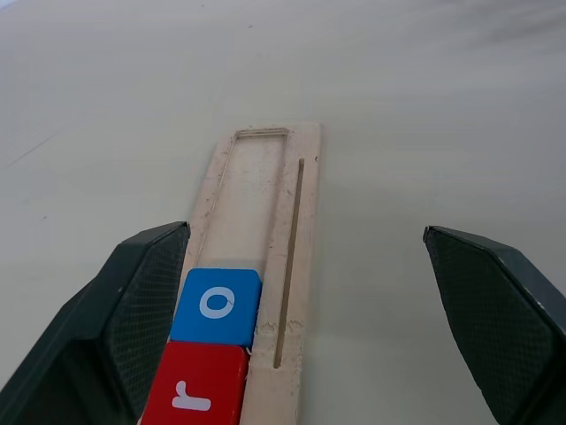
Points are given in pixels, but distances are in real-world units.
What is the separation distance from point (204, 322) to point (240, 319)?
1.4cm

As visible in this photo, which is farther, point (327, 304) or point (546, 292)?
point (327, 304)

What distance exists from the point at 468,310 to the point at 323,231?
0.285 feet

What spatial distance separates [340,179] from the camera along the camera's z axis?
18.2 cm

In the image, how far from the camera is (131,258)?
0.228 ft

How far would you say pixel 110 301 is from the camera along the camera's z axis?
0.061 m

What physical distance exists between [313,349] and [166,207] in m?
0.107

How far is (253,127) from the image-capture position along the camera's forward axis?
217mm

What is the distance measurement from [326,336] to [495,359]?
0.217 ft

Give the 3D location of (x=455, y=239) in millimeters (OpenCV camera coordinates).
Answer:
(43, 6, 87)

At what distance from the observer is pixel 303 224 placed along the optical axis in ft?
0.528

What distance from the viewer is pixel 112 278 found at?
0.214ft

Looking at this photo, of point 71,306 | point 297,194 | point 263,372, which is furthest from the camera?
point 297,194

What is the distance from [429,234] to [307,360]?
2.44 inches

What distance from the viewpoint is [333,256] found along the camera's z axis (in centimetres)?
15.3

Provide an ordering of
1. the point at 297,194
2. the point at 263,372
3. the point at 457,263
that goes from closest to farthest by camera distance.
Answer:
the point at 457,263 → the point at 263,372 → the point at 297,194

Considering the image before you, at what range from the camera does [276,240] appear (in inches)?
6.24

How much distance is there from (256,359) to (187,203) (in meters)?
0.094

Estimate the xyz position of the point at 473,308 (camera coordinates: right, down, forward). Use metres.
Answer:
(0.043, 0.021, 0.079)

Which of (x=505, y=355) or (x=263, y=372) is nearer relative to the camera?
(x=505, y=355)

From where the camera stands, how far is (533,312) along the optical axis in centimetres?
6.1

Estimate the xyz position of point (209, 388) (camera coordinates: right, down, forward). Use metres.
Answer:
(-0.025, 0.059, 0.117)
